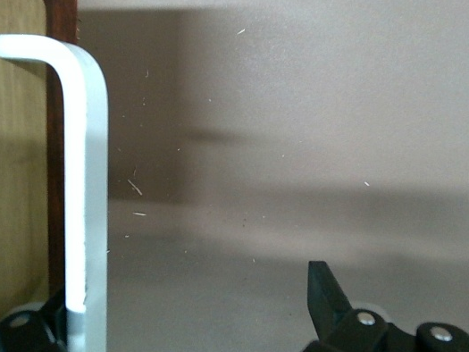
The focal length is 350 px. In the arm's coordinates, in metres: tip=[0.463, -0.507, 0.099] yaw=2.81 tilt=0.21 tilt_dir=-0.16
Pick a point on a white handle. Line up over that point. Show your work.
White handle: pixel (77, 68)
Spot straight below the gripper: (243, 208)
Gap right in the picture ≈ -0.020 m
Gap up in the picture ≈ 0.092 m
Picture right, in the arm's axes = (cos(yaw), sin(yaw)) = (cos(2.81), sin(2.81)) = (-0.946, 0.326)
Picture up, in the arm's axes = (-sin(yaw), cos(yaw)) = (-0.326, -0.946)
Move = gap right × picture right + gap up × picture up = -0.020 × (-0.946, 0.326) + 0.092 × (-0.326, -0.946) = (-0.011, -0.094) m
Goal = tip + move = (0.463, -0.507) + (-0.011, -0.094) = (0.452, -0.601) m
Distance to move = √((-0.011)² + (-0.094)²) = 0.095 m
Lined up before moving (within 0.02 m)? 0.095 ≥ 0.02, so no
